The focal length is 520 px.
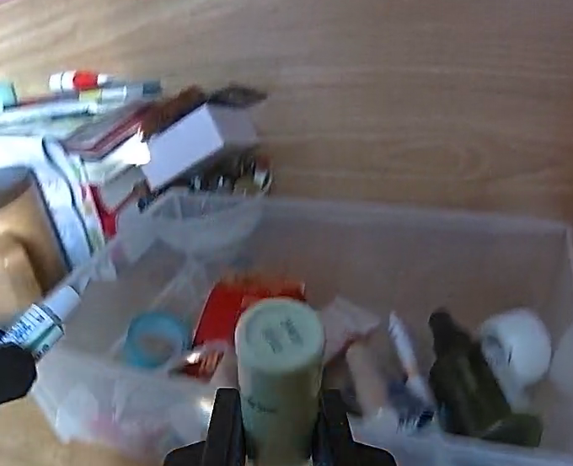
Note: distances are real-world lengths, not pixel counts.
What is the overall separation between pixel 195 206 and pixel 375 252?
0.123 m

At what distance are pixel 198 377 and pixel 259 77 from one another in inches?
9.67

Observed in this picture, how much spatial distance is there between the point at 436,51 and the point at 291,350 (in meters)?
0.322

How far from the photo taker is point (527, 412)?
0.638 ft

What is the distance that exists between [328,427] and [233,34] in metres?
0.363

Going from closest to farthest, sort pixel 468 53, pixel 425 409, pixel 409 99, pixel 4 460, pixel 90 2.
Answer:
pixel 425 409 < pixel 4 460 < pixel 468 53 < pixel 409 99 < pixel 90 2

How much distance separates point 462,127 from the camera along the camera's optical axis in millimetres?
374

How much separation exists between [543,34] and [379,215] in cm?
18.6

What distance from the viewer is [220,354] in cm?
28.3

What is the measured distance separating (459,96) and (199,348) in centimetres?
25.6

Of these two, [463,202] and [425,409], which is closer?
[425,409]

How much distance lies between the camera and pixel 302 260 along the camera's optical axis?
333mm

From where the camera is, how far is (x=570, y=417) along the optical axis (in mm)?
166

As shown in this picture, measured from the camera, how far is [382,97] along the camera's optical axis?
0.384 meters

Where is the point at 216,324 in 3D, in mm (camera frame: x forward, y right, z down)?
(301, -41, 54)

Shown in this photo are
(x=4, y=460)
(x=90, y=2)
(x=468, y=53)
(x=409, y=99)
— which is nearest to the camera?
(x=4, y=460)

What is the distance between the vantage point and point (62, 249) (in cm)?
39.6

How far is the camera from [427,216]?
283 mm

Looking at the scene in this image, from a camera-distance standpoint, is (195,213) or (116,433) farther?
(195,213)

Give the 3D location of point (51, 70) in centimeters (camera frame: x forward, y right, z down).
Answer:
(46.5, -23.1, -16.6)

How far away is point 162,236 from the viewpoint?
0.340 metres

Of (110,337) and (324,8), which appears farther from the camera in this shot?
(324,8)

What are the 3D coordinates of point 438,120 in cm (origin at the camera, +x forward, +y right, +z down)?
(37.8, 11.5, -8.6)
